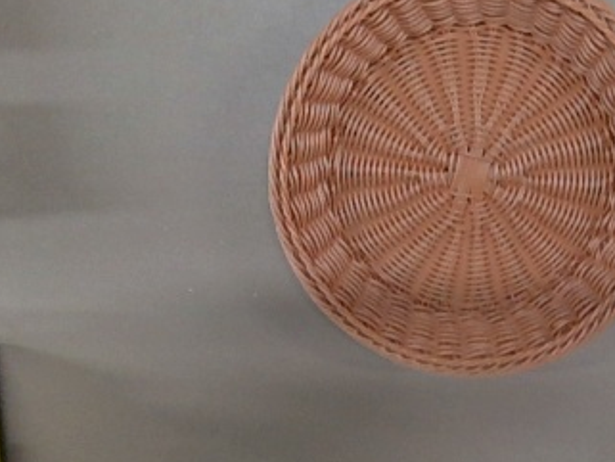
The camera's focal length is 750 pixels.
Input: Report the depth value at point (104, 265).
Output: 64.1 cm
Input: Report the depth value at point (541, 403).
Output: 59.4 cm
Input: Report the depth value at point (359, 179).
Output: 58.4 cm
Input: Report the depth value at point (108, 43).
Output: 61.5 cm
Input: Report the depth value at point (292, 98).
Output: 54.0 cm
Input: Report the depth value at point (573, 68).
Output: 54.1 cm
